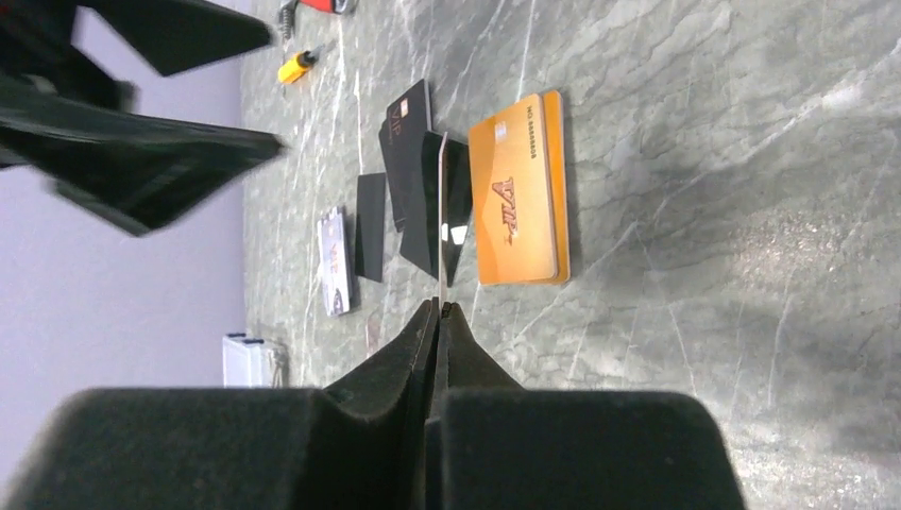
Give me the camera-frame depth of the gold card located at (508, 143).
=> approximately 22.8 centimetres
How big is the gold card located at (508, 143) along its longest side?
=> approximately 8.5 centimetres
